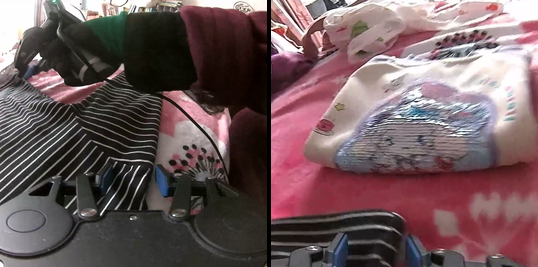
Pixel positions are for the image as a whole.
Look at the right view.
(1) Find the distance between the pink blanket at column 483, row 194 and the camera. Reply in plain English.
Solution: Seen from the camera, the pink blanket at column 483, row 194 lies at a depth of 16.5 cm.
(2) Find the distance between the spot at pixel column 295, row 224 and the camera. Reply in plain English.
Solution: Seen from the camera, the spot at pixel column 295, row 224 lies at a depth of 19.1 cm.
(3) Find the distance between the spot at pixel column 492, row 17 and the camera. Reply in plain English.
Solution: Seen from the camera, the spot at pixel column 492, row 17 lies at a depth of 46.9 cm.
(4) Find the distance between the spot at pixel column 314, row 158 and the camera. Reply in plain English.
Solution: Seen from the camera, the spot at pixel column 314, row 158 lies at a depth of 24.3 cm.
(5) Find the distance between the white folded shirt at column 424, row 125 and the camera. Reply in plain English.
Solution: Seen from the camera, the white folded shirt at column 424, row 125 lies at a depth of 19.7 cm.
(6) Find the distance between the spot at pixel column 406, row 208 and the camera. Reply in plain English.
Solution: Seen from the camera, the spot at pixel column 406, row 208 lies at a depth of 18.0 cm.
